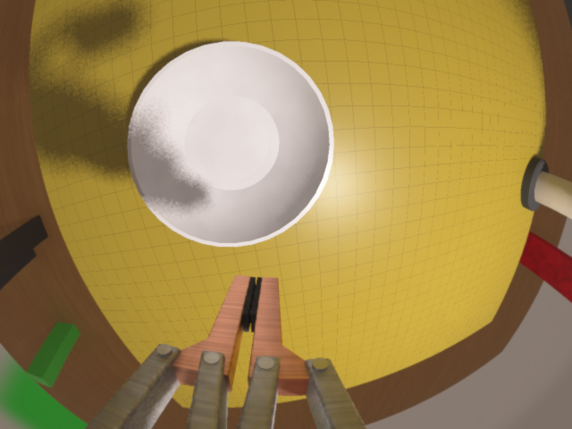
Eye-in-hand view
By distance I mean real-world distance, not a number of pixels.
distance from the spot at (40, 284) to the spot at (307, 119): 86 inches
distance from the bowl near (231, 144) to the spot at (172, 50): 4 inches
distance from the spot at (343, 360) to the spot at (385, 153): 12 inches
distance from the spot at (150, 161) to the spot at (134, 136): 1 inch
